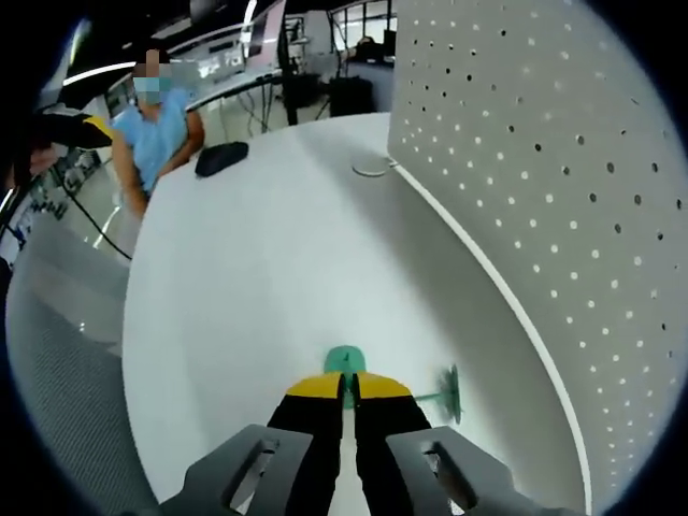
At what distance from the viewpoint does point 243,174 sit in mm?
291

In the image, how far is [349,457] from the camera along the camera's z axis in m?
0.111

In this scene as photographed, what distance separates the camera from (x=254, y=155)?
32.6 cm

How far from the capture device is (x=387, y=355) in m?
0.153

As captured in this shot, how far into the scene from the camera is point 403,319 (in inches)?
6.64

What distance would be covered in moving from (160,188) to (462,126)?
18.66 inches

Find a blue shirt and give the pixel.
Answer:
(159, 129)

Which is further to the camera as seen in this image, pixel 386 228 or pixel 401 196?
pixel 401 196

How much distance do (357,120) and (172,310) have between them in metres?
0.459

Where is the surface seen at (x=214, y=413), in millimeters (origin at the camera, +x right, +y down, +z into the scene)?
(-100, 110, 123)

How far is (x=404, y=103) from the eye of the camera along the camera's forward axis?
0.681ft

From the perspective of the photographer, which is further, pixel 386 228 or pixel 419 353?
pixel 386 228

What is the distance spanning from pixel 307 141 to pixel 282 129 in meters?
0.100

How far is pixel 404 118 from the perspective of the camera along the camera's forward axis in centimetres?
22.3

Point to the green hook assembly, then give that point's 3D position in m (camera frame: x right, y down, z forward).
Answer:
[345, 358], at (-0.001, 0.058, 0.135)

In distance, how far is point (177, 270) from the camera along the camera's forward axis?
19.6 centimetres

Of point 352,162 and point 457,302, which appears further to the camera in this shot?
point 352,162

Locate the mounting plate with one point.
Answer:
(539, 161)

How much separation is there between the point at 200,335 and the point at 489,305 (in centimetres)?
25.2

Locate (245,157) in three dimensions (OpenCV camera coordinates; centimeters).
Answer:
(-17.0, -18.2, 32.2)
